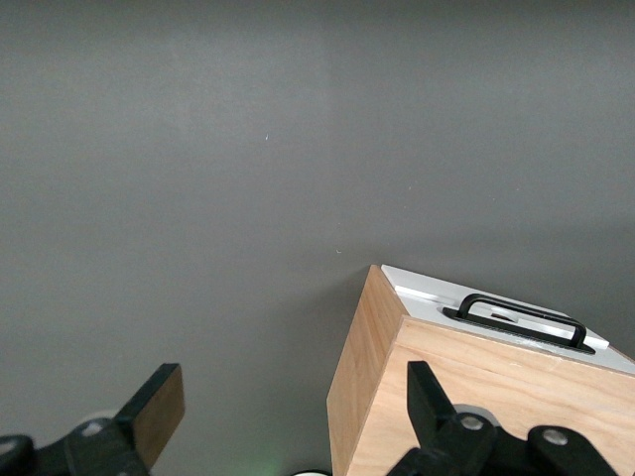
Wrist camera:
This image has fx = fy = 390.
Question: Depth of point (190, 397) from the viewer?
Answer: 25.9 in.

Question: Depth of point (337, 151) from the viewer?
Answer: 22.7 in.

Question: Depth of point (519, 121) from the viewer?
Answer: 22.8 in.

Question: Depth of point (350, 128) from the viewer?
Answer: 22.5 in.

